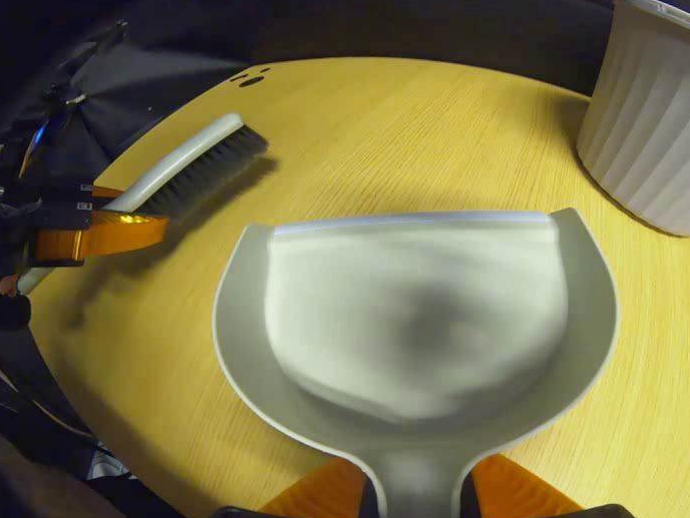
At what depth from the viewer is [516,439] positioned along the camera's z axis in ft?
0.291

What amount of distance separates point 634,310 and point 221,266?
1.052 ft

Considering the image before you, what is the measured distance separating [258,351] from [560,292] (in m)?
0.173

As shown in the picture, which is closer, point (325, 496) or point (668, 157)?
point (325, 496)

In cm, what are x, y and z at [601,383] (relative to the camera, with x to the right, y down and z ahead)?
(15.8, 8.5, 13.6)

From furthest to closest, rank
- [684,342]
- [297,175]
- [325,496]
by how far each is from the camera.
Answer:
1. [297,175]
2. [684,342]
3. [325,496]

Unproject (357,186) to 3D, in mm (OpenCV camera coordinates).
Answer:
(8, -70, 264)

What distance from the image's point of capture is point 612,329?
0.100 m

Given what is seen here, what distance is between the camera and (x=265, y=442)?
16.9 cm

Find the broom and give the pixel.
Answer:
[192,166]

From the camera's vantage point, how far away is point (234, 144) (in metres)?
0.242

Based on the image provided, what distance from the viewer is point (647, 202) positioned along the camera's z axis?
173mm

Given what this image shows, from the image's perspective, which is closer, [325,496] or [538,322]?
[325,496]

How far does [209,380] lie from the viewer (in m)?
0.200

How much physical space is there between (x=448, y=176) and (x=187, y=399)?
11.28 inches

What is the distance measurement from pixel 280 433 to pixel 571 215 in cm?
23.3

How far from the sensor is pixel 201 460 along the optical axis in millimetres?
169

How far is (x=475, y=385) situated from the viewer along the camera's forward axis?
140 mm

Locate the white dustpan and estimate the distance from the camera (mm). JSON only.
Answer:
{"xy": [419, 322], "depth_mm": 165}
